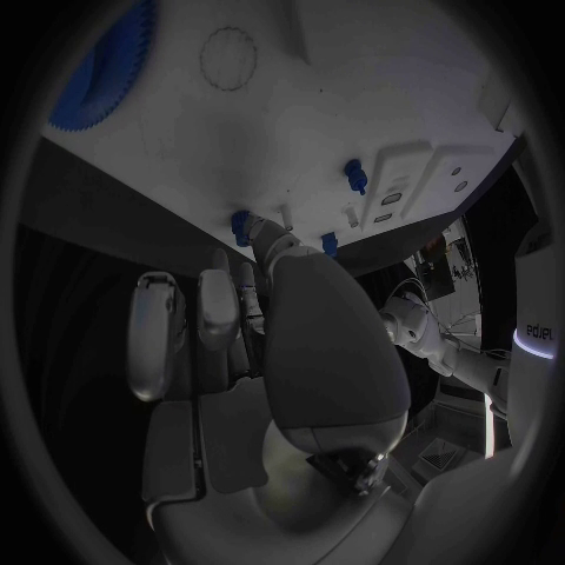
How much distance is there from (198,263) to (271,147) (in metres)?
0.180

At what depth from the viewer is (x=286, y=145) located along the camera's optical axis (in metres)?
0.083

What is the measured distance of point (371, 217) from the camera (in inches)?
6.51

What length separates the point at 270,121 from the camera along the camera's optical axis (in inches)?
2.66

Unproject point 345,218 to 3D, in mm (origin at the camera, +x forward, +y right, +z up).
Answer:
(177, 81, 63)

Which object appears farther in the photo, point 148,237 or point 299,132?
point 148,237

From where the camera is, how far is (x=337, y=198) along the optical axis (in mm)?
140

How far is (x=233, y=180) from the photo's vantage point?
0.327 ft

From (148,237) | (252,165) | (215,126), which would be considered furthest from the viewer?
(148,237)

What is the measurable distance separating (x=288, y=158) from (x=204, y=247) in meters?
0.135

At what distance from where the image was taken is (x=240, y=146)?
0.254 feet

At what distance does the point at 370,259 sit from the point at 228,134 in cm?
44.1

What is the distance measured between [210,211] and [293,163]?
0.076 m

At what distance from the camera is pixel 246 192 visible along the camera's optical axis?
11.3cm

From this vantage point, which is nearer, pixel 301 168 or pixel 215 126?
pixel 215 126

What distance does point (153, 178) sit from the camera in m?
0.075

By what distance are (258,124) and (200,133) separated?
0.102 ft

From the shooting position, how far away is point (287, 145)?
83 millimetres

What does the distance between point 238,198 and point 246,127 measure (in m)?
0.052

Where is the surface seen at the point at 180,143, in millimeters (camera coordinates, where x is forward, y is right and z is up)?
(63, -54, 61)

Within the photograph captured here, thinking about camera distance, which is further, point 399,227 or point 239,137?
point 399,227

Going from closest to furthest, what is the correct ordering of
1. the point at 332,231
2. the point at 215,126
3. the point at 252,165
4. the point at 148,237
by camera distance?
the point at 215,126 < the point at 252,165 < the point at 148,237 < the point at 332,231

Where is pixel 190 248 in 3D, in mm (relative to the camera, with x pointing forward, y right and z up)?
(173, -108, 33)
